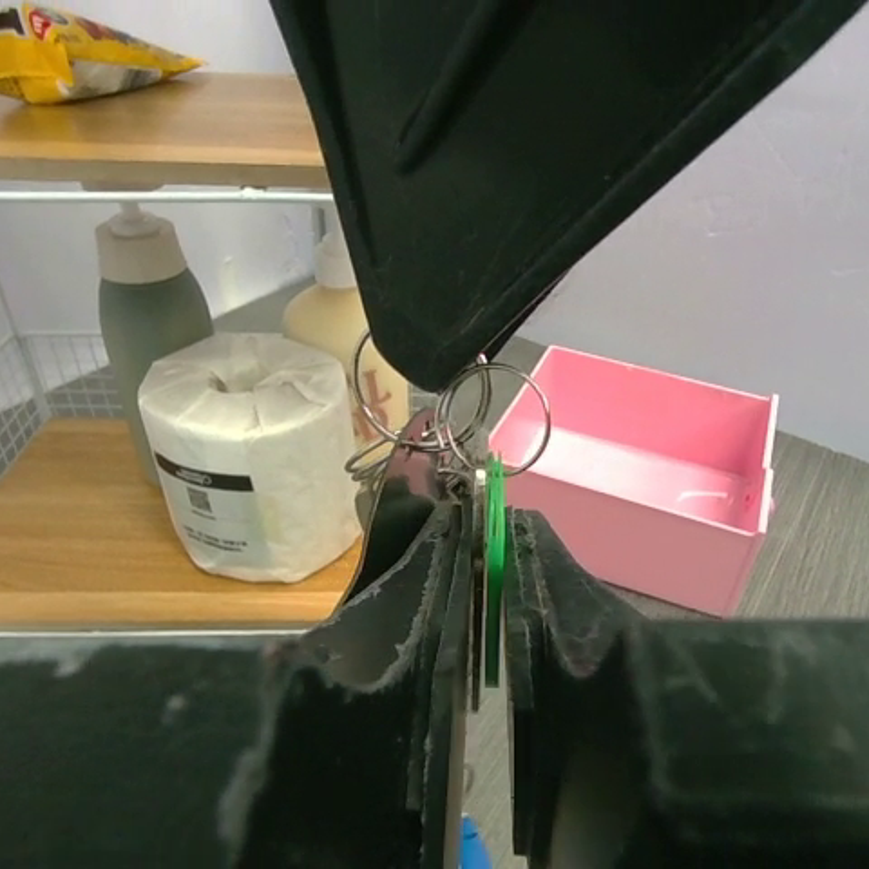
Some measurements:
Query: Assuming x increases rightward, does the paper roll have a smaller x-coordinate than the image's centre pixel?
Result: Yes
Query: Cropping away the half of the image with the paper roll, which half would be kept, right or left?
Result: Right
